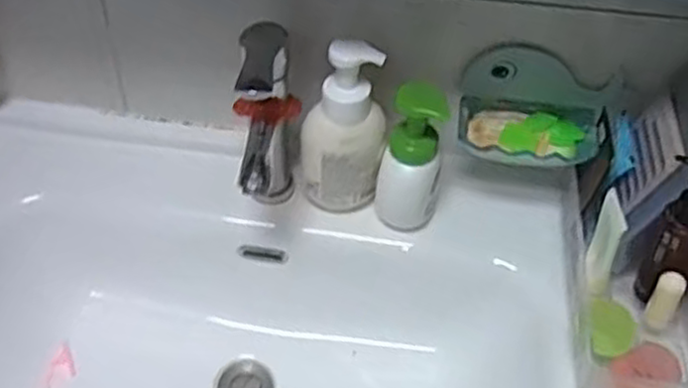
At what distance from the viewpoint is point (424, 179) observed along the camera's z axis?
2.435 ft

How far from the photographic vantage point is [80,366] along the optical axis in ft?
2.614

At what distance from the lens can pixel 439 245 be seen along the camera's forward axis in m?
0.793

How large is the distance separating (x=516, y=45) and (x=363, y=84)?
158 millimetres

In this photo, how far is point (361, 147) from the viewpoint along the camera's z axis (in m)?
0.720

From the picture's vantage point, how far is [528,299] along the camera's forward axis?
2.411 feet

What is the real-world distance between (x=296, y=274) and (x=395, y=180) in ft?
0.591

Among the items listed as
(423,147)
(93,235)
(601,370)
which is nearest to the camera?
(601,370)

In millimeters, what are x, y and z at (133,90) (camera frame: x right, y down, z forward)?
(-248, -121, 837)

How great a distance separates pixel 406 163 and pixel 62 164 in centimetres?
38.6

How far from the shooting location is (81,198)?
800 mm

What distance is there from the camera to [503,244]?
30.17 inches

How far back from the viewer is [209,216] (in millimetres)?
845

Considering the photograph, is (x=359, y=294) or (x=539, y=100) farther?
(x=359, y=294)

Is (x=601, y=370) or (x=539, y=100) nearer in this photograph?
(x=601, y=370)

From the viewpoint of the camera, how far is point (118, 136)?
2.744 ft

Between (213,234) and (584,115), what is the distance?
42.3 centimetres

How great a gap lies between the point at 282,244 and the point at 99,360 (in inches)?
9.61

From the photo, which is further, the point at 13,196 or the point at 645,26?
the point at 13,196

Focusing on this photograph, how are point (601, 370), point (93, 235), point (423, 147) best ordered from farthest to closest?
point (93, 235) → point (423, 147) → point (601, 370)

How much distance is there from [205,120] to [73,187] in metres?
0.172

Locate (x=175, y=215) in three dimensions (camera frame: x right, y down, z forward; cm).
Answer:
(-19.6, 2.5, 83.7)

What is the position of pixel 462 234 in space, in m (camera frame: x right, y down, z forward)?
(0.124, 0.043, 0.787)
